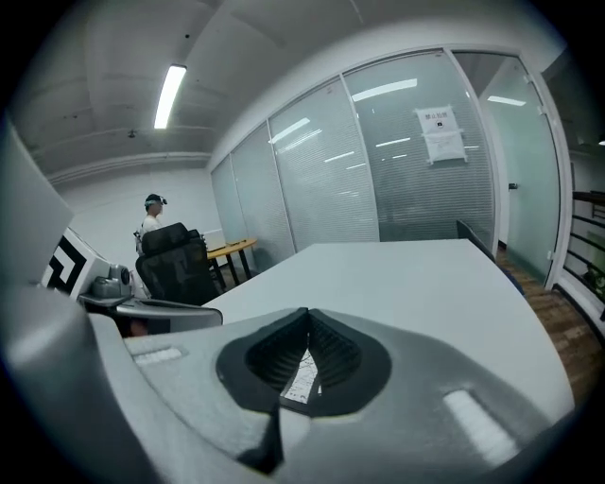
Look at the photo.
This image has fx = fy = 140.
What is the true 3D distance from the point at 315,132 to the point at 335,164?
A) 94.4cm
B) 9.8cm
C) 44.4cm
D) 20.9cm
C
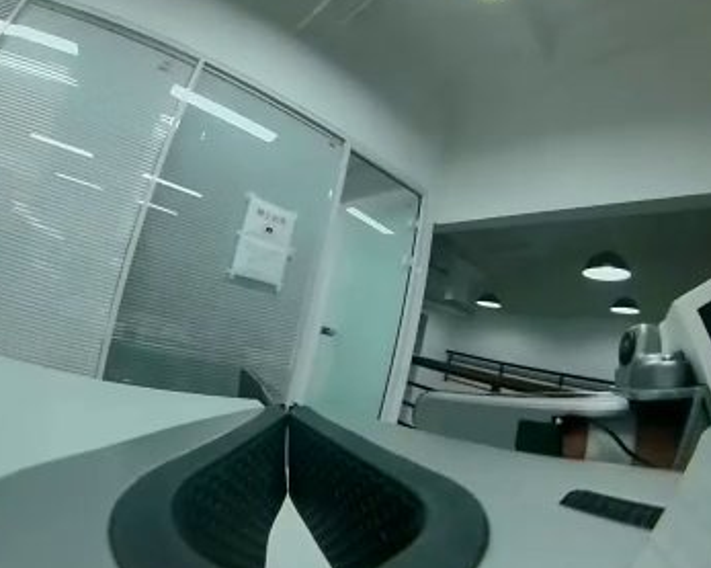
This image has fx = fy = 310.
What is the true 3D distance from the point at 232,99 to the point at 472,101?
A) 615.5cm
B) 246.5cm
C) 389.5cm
B
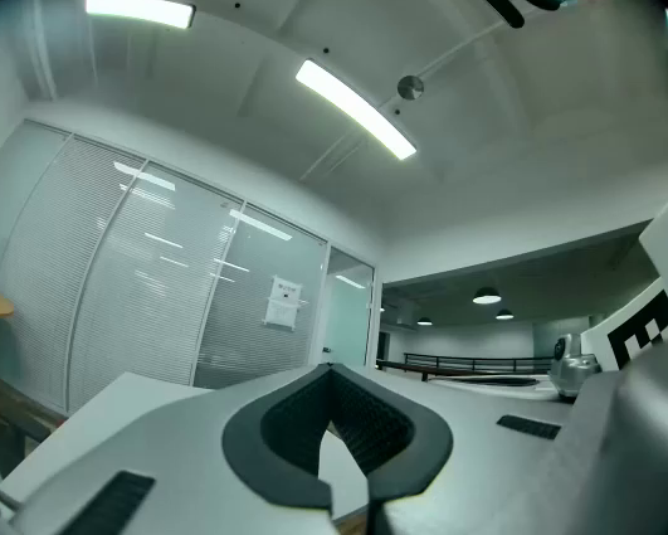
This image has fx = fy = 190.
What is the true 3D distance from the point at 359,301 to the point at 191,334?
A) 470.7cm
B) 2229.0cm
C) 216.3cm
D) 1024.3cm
C
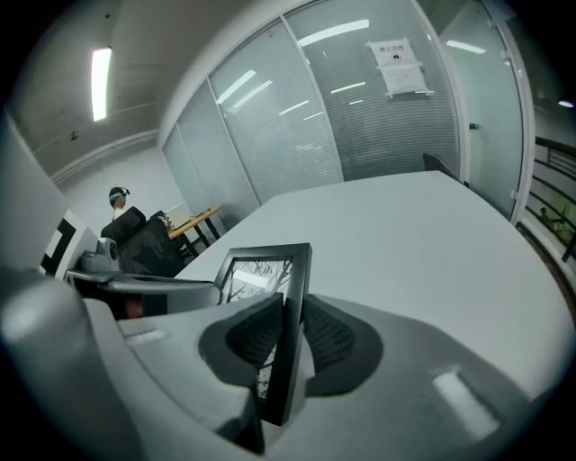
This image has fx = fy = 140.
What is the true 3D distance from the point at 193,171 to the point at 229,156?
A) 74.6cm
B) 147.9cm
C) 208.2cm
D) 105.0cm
D
